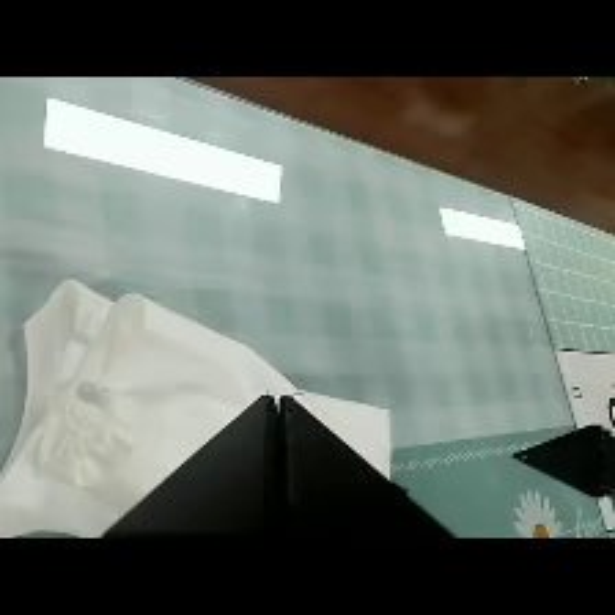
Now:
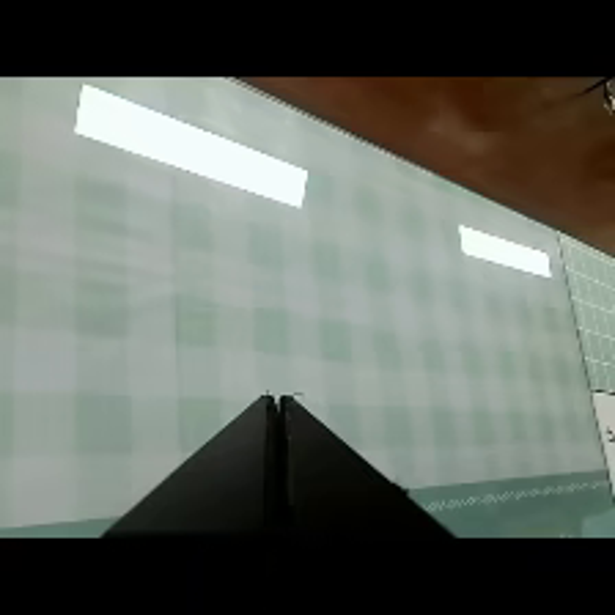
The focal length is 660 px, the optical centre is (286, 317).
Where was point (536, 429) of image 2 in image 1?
[498, 389]
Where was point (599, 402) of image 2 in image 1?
[564, 359]
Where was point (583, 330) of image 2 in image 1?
[542, 291]
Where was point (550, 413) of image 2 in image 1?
[512, 373]
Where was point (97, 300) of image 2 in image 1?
[31, 289]
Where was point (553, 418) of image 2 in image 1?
[515, 378]
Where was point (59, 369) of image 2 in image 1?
out of view
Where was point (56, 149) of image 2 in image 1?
out of view
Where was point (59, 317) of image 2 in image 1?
out of view
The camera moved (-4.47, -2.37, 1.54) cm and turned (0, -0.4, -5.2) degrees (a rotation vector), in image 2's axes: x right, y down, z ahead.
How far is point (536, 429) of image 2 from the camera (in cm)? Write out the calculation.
Match in image 1: (498, 389)
Lens distortion: small
Without the rotation = (498, 389) rotated by (0, 0.4, 5.2) degrees = (496, 408)
Disparity in x = 496 − 536 = -40 px
Pixels from centre = 496 − 286 = 210 px
Depth = (focal length × move right − pixels from centre × move ahead) / disparity = (660 × (-4.47) − 210 × 1.54) / (-40) = (-2950.2 − 323.4) / (-40) = -3273.6 / (-40) = 81.8 cm
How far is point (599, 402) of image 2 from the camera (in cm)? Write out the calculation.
Match in image 1: (564, 359)
Lens distortion: small
Without the rotation = (564, 359) rotated by (0, 0.4, 5.2) degrees = (564, 384)
Disparity in x = 564 − 599 = -35 px
Pixels from centre = 564 − 286 = 278 px
Depth = (focal length × move right − pixels from centre × move ahead) / disparity = (660 × (-4.47) − 278 × 1.54) / (-35) = (-2950.2 − 428.12) / (-35) = -3378.32 / (-35) = 96.5 cm
